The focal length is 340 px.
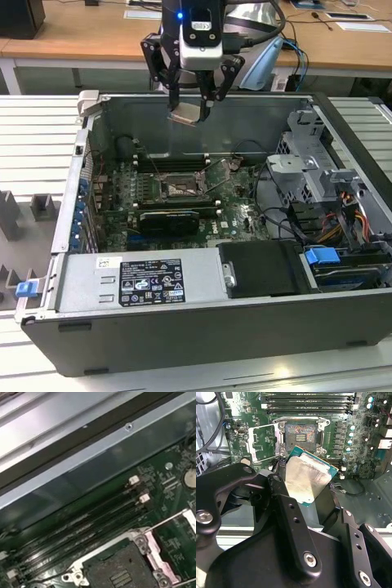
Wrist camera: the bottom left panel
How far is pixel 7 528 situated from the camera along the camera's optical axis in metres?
0.33

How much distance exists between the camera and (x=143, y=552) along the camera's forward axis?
0.33 metres

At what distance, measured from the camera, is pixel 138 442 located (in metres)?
0.26

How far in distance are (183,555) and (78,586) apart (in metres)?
0.11

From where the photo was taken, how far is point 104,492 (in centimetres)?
33.9

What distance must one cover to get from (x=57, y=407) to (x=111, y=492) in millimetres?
119

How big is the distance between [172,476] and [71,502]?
0.11 m

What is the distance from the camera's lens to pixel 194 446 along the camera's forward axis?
341 mm

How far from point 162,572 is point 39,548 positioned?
125 mm

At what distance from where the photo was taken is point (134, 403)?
19.7 centimetres

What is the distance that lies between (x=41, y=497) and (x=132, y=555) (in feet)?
0.37

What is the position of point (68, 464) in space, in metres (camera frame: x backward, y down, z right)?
(-0.196, -0.014, -0.017)

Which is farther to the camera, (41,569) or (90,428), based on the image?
(41,569)

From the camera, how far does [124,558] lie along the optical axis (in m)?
0.33

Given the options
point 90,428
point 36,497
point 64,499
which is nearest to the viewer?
point 90,428

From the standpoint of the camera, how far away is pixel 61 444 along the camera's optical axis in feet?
0.65

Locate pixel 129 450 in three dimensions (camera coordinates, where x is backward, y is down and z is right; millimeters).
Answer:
(-278, -32, 26)

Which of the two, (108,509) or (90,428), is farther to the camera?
(108,509)

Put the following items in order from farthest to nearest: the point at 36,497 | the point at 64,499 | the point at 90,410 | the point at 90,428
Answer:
the point at 90,410 → the point at 64,499 → the point at 36,497 → the point at 90,428

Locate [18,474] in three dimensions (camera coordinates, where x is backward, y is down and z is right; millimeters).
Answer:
(-197, -9, -45)

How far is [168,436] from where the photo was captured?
310mm

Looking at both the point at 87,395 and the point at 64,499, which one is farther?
the point at 87,395
